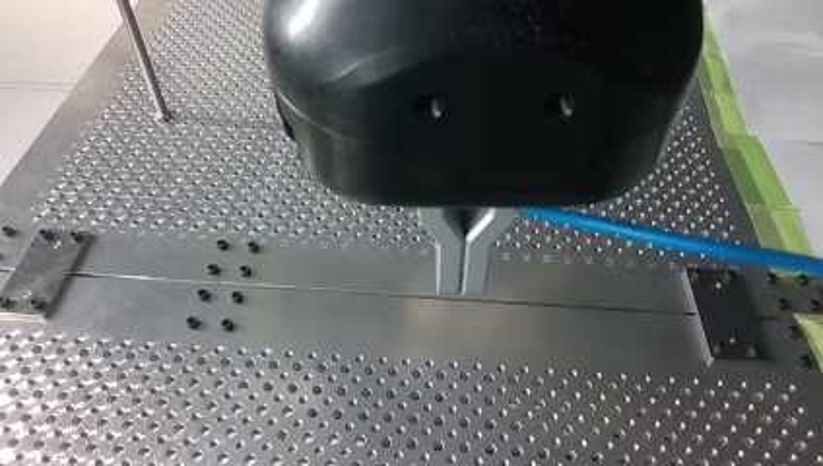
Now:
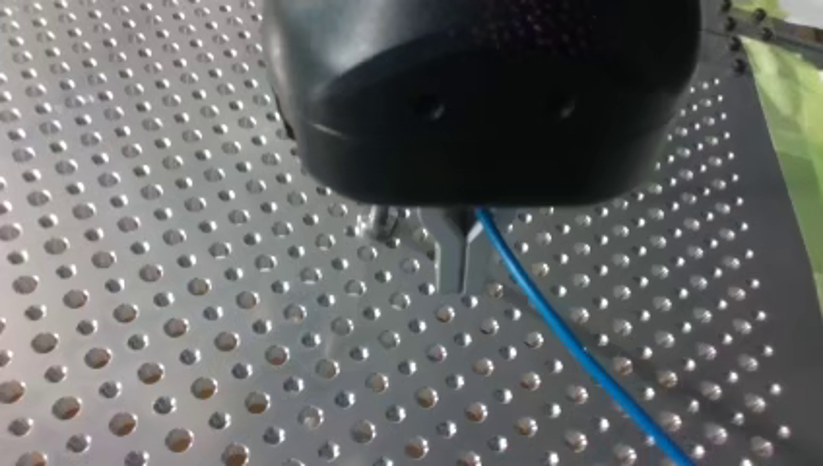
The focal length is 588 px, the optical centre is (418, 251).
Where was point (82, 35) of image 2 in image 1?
out of view
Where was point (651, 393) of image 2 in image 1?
out of view
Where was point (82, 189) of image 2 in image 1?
out of view
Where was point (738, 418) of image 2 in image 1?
out of view
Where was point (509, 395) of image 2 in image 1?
out of view
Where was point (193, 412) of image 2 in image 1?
out of view
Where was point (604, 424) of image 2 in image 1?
out of view
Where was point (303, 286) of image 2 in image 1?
out of view
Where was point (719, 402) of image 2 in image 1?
out of view
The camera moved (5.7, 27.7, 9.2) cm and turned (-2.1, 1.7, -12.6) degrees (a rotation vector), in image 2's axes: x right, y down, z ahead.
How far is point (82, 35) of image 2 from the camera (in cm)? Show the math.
Match in image 1: out of view, so can't triangulate
Estimated depth ≈ 32.1 cm
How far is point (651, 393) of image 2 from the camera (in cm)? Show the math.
Match in image 1: out of view, so can't triangulate
Estimated depth ≈ 25.0 cm
